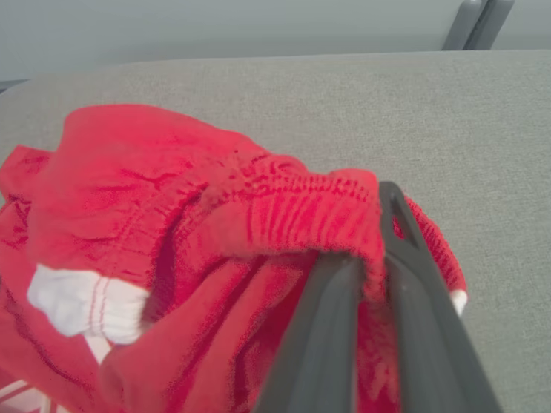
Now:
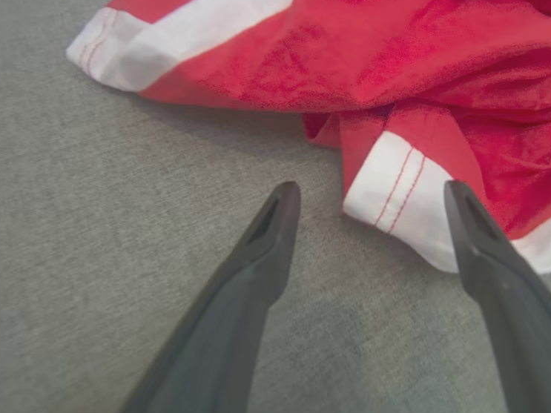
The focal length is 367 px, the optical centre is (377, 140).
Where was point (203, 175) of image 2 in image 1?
[502, 261]
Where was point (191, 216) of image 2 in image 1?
[497, 282]
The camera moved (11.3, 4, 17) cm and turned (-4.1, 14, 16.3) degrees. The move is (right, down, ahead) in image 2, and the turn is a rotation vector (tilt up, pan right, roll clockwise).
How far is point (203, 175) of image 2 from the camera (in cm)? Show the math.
Match in image 1: (502, 261)
Lens distortion: small
Without the rotation = (502, 261) rotated by (4.1, -14, -16.3) degrees = (430, 202)
Disparity in x = 430 - 203 = 227 px
Pixels from centre = 430 - 377 = 53 px
Depth = (focal length × move right - pixels from centre × move ahead) / disparity = (367 × 11.3 - 53 × 17) / 227 = (4147.1 - 901) / 227 = 3246.1 / 227 = 14.3 cm
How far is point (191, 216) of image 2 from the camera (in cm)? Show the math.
Match in image 1: (497, 282)
Lens distortion: small
Without the rotation = (497, 282) rotated by (4.1, -14, -16.3) degrees = (431, 222)
Disparity in x = 431 - 191 = 240 px
Pixels from centre = 431 - 377 = 54 px
Depth = (focal length × move right - pixels from centre × move ahead) / disparity = (367 × 11.3 - 54 × 17) / 240 = (4147.1 - 918) / 240 = 3229.1 / 240 = 13.5 cm
